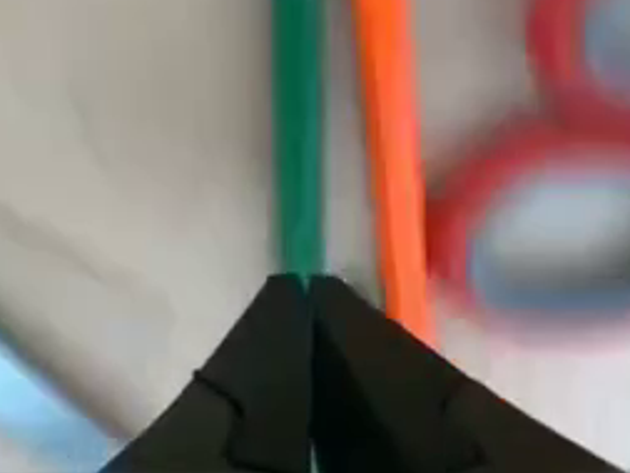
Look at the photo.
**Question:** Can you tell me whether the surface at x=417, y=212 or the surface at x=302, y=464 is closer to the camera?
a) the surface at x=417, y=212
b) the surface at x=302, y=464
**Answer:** b) the surface at x=302, y=464

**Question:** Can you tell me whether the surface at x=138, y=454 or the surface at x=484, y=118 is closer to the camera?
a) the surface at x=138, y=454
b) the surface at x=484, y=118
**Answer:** a) the surface at x=138, y=454

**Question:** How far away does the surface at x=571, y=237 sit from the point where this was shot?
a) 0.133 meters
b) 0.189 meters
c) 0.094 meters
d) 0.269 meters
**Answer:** a) 0.133 meters

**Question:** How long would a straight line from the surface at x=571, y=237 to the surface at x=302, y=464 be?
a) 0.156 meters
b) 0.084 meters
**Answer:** b) 0.084 meters

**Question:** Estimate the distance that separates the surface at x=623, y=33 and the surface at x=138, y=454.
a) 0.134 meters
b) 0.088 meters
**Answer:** b) 0.088 meters

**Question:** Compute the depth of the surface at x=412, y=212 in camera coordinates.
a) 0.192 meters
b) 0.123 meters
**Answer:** b) 0.123 meters

